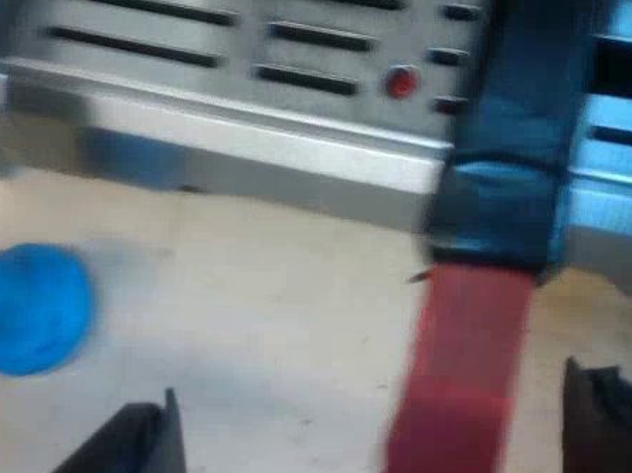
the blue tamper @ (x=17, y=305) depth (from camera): 31.2 centimetres.
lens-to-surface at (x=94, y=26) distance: 30.6 centimetres.
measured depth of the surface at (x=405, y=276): 31.5 centimetres.
